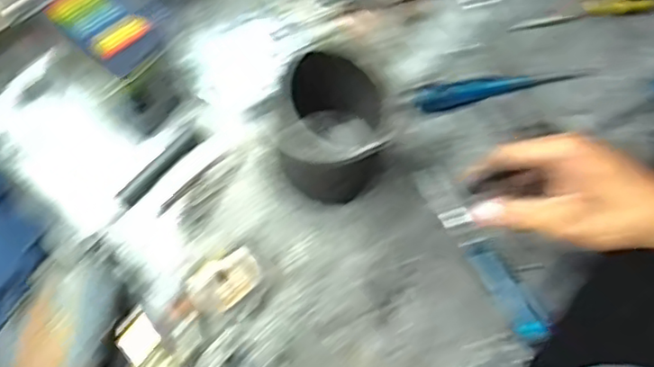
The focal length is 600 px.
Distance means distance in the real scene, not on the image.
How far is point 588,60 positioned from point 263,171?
1.255 ft

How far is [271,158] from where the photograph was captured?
622 millimetres

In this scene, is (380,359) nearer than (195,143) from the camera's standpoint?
Yes

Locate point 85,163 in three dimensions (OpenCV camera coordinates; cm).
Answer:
(-25.0, -2.1, 60.1)

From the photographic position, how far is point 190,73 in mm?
613

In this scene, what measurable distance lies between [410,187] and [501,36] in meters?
0.213

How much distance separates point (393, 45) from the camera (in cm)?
70.8

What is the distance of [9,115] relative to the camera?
0.598 m

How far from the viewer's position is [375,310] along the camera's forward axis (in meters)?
0.577

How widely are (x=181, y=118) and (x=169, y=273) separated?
160mm

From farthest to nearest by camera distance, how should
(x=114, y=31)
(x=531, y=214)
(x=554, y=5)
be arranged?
(x=554, y=5) → (x=114, y=31) → (x=531, y=214)

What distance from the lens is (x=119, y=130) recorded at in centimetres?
61.1

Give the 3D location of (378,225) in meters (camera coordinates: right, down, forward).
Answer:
(0.050, 0.042, 0.614)

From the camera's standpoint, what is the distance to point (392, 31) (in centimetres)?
70.2

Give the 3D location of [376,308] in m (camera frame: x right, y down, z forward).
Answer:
(0.045, 0.118, 0.575)

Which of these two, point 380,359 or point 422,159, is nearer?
point 380,359

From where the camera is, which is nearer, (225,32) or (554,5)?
(225,32)

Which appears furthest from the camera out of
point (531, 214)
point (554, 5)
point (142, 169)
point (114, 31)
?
point (554, 5)

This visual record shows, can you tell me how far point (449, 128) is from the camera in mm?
655

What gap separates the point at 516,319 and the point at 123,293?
1.218ft

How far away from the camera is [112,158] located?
60.4 cm

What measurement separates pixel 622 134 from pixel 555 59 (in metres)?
0.106

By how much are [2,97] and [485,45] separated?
522 millimetres
